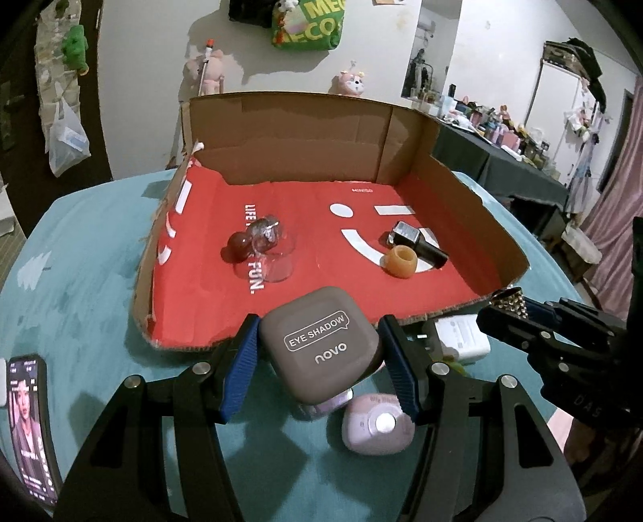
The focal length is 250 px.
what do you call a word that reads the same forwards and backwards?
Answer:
a palindrome
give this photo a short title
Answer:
A robot gripper holds a grey-brown novo case in front of a red-lined cardboard box.
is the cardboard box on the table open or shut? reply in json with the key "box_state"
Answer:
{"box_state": "open"}
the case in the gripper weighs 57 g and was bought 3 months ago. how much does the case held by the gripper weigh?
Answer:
it weighs 57 g.
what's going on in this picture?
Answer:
in a cluttered room, a black gripper with blue pads is holding a small rounded case over a blue-covered table with an open box and some small items on it.
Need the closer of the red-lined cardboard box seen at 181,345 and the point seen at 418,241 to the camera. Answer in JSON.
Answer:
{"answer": "red-lined cardboard box"}
